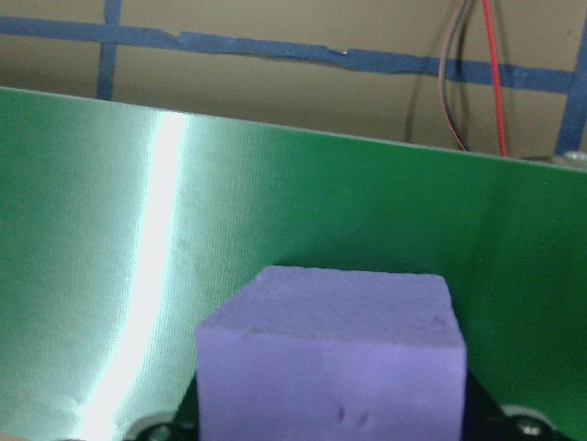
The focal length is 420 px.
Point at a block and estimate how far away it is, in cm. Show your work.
Location: (330, 353)
Endpoints: (195, 353), (466, 353)
Size in pixels = 466 - 195 = 271 px
Physical size ≈ 6.1 cm
Distance from the camera = focal length · physical size / size in pixels = 420 · 6.1 / 271 = 9.5 cm
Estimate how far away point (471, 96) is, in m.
0.20
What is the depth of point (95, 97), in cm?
23.8
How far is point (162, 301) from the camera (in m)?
0.16
